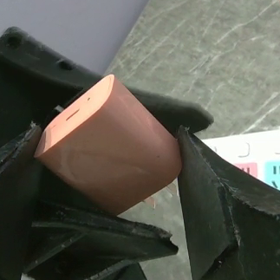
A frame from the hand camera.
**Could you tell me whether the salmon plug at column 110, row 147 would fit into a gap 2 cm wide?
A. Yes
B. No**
B

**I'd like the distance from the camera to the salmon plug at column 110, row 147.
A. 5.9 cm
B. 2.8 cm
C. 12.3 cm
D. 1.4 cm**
C

